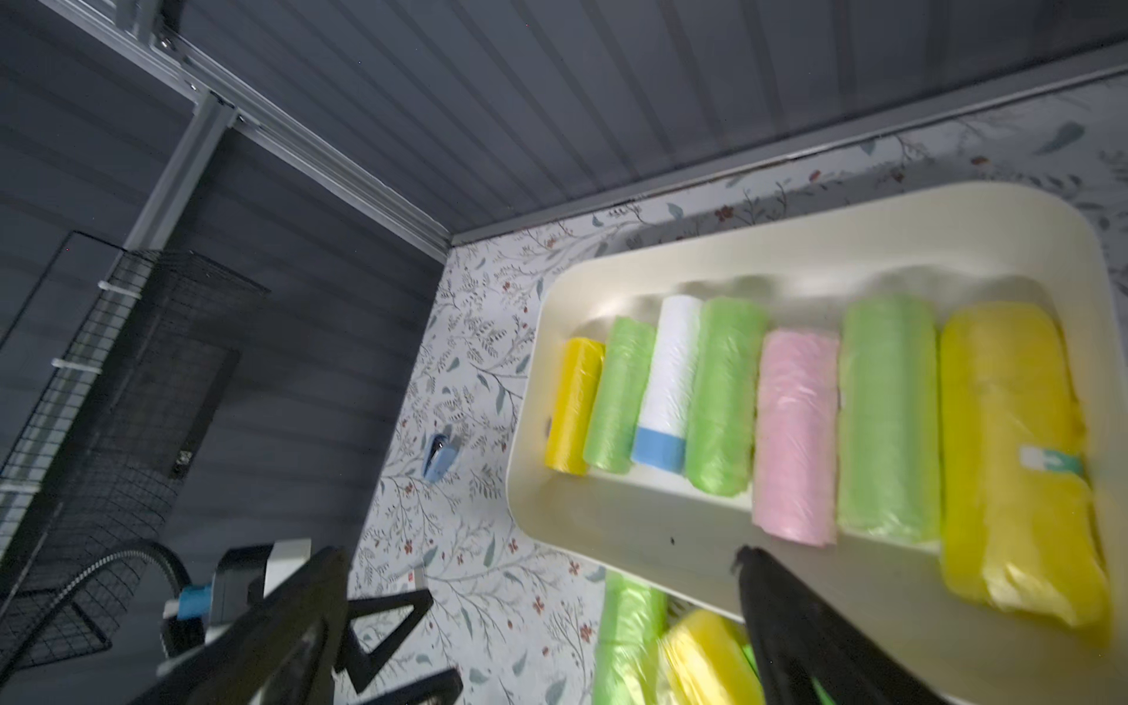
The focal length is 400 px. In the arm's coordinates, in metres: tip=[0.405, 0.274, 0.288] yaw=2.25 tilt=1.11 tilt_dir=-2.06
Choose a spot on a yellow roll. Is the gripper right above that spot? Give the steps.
Yellow roll: pixel (581, 373)
Going straight down, the gripper lands at: (782, 580)
Gap right in the image ≈ -0.132 m
Gap up in the image ≈ 0.172 m
Image right, in the arm's axes = (cos(yaw), sin(yaw)) = (cos(2.25), sin(2.25)) = (-0.628, 0.778)
Image up, in the arm's axes = (-sin(yaw), cos(yaw)) = (-0.778, -0.628)
Move = gap right × image right + gap up × image up = -0.132 × (-0.628, 0.778) + 0.172 × (-0.778, -0.628) = (-0.051, -0.211) m
Goal = tip + move = (0.405, 0.274) + (-0.051, -0.211) = (0.354, 0.063) m
Distance to move = √((-0.051)² + (-0.211)²) = 0.217 m
Lined up (within 0.02 m)? 0.217 ≥ 0.02, so no
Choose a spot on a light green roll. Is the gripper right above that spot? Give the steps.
Light green roll: pixel (734, 321)
Going straight down, the gripper lands at: (782, 580)
Gap right in the image ≈ 0.019 m (as if seen from straight overhead; perspective puts the point's pixel left of the landing spot)
Gap up in the image ≈ 0.167 m
Image right, in the arm's axes = (cos(yaw), sin(yaw)) = (cos(2.25), sin(2.25)) = (-0.628, 0.778)
Image up, in the arm's axes = (-sin(yaw), cos(yaw)) = (-0.778, -0.628)
Move = gap right × image right + gap up × image up = 0.019 × (-0.628, 0.778) + 0.167 × (-0.778, -0.628) = (-0.142, -0.090) m
Goal = tip + move = (0.405, 0.274) + (-0.142, -0.090) = (0.263, 0.184) m
Distance to move = √((-0.142)² + (-0.090)²) = 0.168 m
Lined up (within 0.02 m)? 0.168 ≥ 0.02, so no
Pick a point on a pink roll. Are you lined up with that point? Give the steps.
Pink roll: pixel (796, 400)
Going straight down, the gripper lands at: (782, 580)
Gap right in the image ≈ 0.044 m
Gap up in the image ≈ 0.102 m
Image right, in the arm's axes = (cos(yaw), sin(yaw)) = (cos(2.25), sin(2.25)) = (-0.628, 0.778)
Image up, in the arm's axes = (-sin(yaw), cos(yaw)) = (-0.778, -0.628)
Move = gap right × image right + gap up × image up = 0.044 × (-0.628, 0.778) + 0.102 × (-0.778, -0.628) = (-0.107, -0.030) m
Goal = tip + move = (0.405, 0.274) + (-0.107, -0.030) = (0.298, 0.244) m
Distance to move = √((-0.107)² + (-0.030)²) = 0.111 m
Lined up (within 0.02 m)? 0.111 ≥ 0.02, so no
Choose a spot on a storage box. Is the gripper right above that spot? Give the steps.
Storage box: pixel (965, 243)
Going straight down, the gripper lands at: (782, 580)
Gap right in the image ≈ 0.159 m
Gap up in the image ≈ 0.178 m
Image right, in the arm's axes = (cos(yaw), sin(yaw)) = (cos(2.25), sin(2.25)) = (-0.628, 0.778)
Image up, in the arm's axes = (-sin(yaw), cos(yaw)) = (-0.778, -0.628)
Move = gap right × image right + gap up × image up = 0.159 × (-0.628, 0.778) + 0.178 × (-0.778, -0.628) = (-0.238, 0.012) m
Goal = tip + move = (0.405, 0.274) + (-0.238, 0.012) = (0.167, 0.286) m
Distance to move = √((-0.238)² + 0.012²) = 0.238 m
Lined up (within 0.02 m)? 0.238 ≥ 0.02, so no
